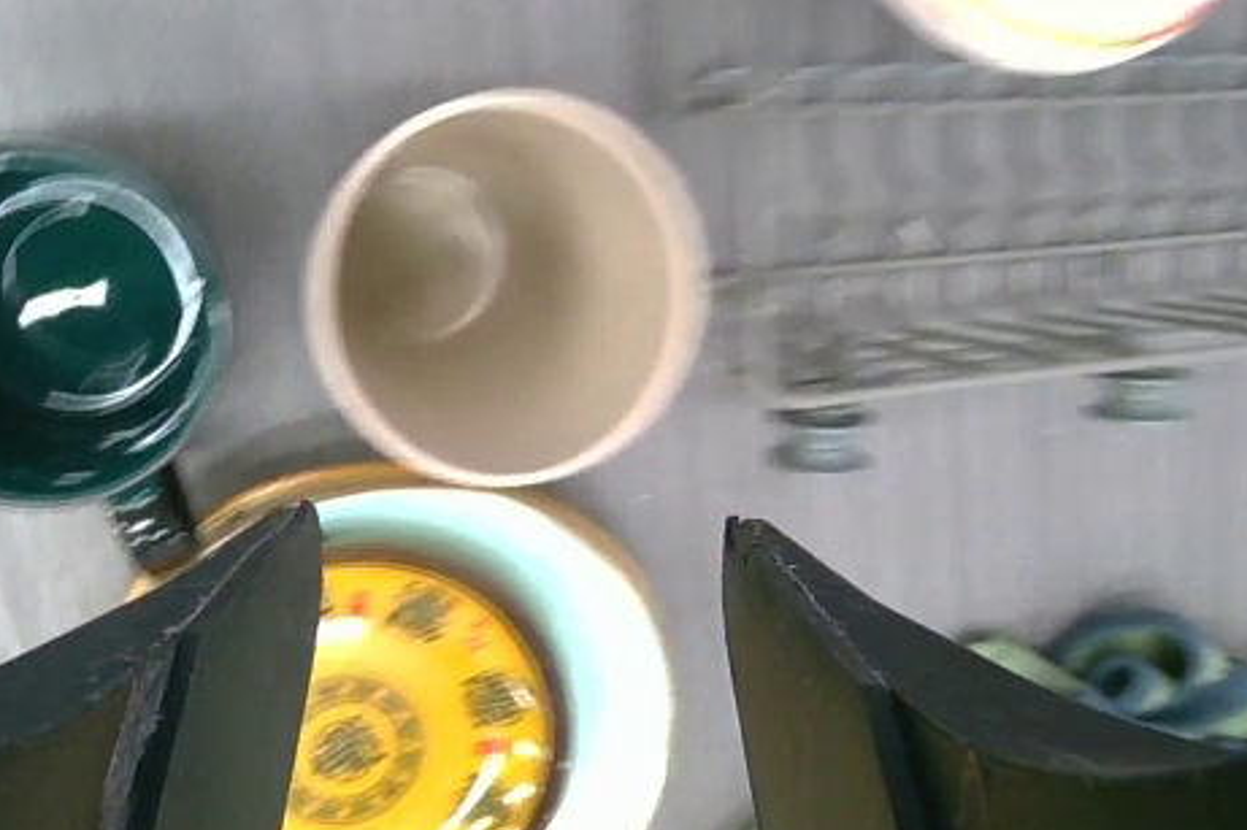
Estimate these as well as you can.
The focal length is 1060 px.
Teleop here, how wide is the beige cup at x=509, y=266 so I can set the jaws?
9.1cm

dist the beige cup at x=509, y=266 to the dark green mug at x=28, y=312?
15.1cm

